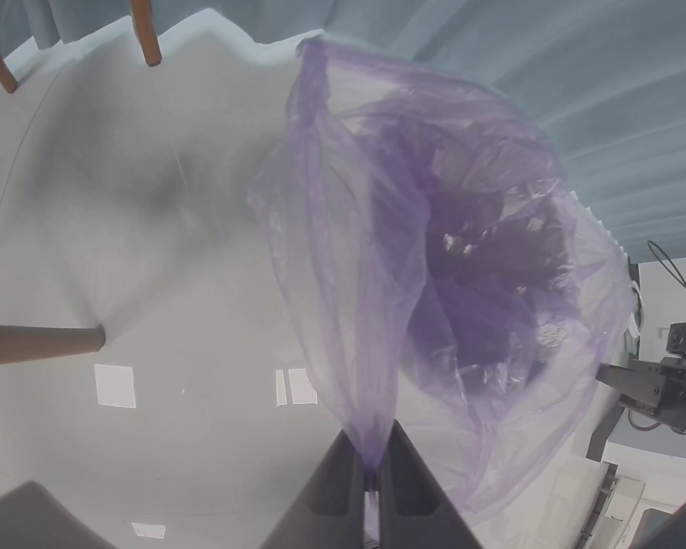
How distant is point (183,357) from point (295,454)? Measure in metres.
0.200
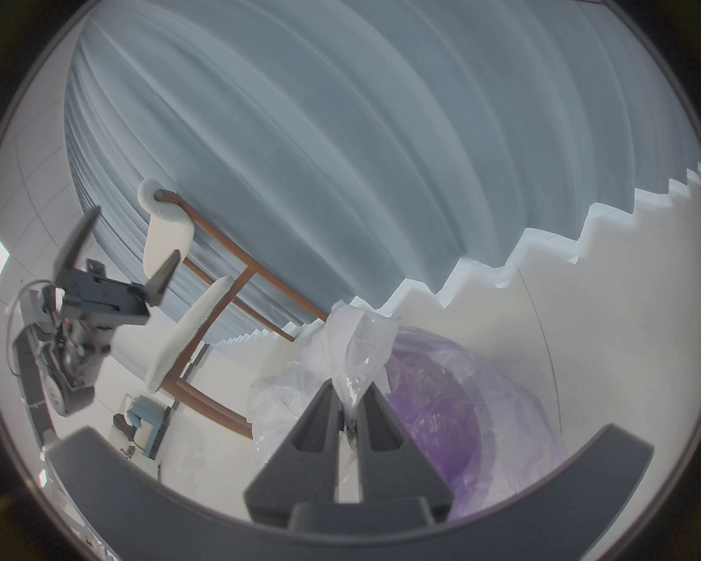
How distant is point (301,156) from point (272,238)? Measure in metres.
0.258
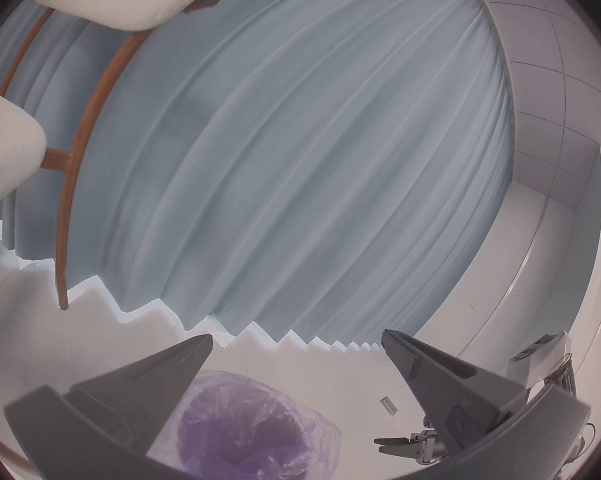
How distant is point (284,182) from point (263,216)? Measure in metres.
0.093
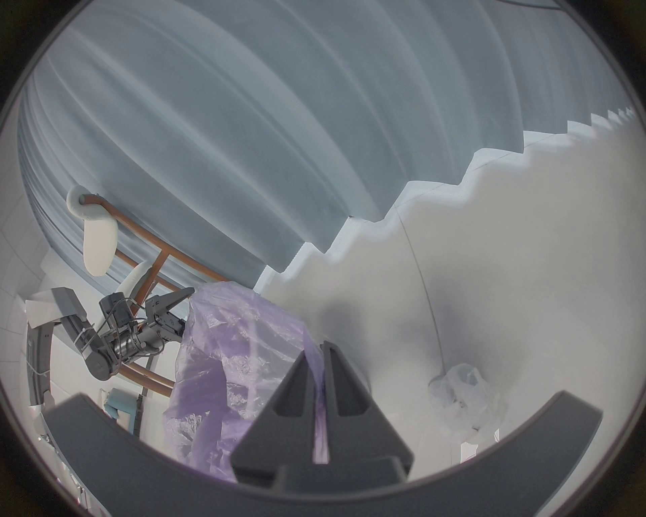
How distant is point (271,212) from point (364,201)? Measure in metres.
0.300
